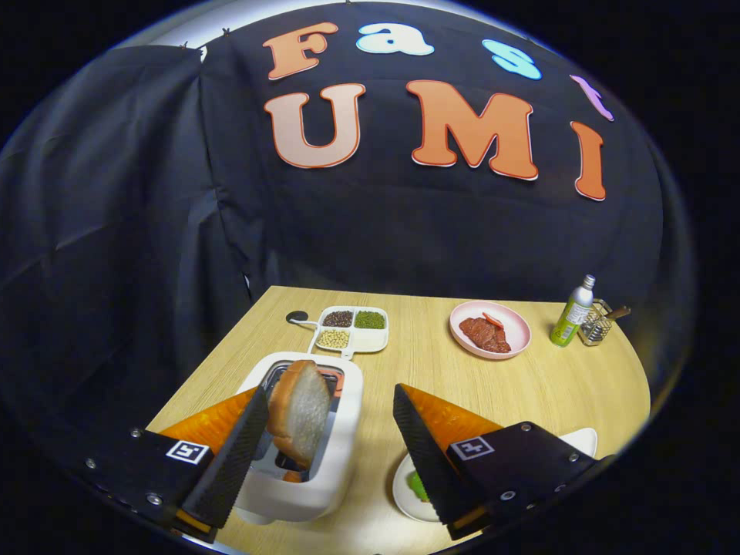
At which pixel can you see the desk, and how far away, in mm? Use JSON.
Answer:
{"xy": [524, 393], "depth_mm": 361}

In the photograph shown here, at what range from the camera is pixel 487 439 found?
68 millimetres

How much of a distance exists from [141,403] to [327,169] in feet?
3.838

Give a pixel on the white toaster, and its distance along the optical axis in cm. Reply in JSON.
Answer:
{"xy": [324, 462], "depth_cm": 13.8}

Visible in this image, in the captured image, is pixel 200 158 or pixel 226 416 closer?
pixel 226 416

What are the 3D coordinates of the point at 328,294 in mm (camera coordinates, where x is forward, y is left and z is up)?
(694, 114, -55)

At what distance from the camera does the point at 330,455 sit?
14.5cm

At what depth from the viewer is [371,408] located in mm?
354

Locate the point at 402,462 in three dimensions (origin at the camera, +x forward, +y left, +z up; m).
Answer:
(0.255, -0.060, -0.286)

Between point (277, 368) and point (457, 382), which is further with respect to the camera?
point (457, 382)

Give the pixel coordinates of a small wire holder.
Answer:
[595, 324]

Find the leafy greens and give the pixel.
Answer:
[418, 486]

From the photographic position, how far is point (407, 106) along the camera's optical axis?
0.541 metres

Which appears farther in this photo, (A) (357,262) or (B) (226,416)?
(A) (357,262)

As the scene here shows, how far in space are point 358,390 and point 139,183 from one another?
0.859 metres

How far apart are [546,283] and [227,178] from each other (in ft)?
3.900

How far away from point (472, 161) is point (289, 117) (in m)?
0.570

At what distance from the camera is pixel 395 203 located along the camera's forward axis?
2.333ft

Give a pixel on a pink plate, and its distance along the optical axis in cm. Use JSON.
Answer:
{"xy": [516, 330], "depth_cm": 53.3}

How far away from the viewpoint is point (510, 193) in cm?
60.9

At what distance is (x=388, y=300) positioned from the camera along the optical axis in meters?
0.677

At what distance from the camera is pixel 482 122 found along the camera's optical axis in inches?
20.30
